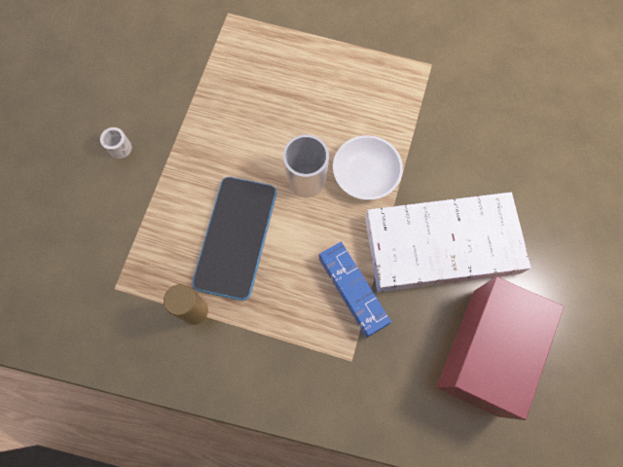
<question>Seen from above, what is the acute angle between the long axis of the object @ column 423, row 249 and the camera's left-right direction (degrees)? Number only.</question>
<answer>7</answer>
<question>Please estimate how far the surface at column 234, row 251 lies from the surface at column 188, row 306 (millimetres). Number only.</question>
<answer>109</answer>
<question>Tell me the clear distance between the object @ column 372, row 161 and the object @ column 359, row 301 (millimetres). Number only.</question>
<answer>60</answer>
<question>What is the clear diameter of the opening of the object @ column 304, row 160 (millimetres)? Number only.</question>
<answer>47</answer>
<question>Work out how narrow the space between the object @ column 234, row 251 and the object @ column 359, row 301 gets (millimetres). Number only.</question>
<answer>69</answer>
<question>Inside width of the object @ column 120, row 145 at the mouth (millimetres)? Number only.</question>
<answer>23</answer>
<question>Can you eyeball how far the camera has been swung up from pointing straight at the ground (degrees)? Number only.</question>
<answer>17</answer>
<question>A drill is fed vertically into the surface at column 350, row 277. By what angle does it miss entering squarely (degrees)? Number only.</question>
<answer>0</answer>
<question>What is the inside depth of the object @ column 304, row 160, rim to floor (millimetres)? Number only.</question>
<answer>68</answer>
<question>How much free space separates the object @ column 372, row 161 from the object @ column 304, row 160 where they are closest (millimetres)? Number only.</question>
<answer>8</answer>
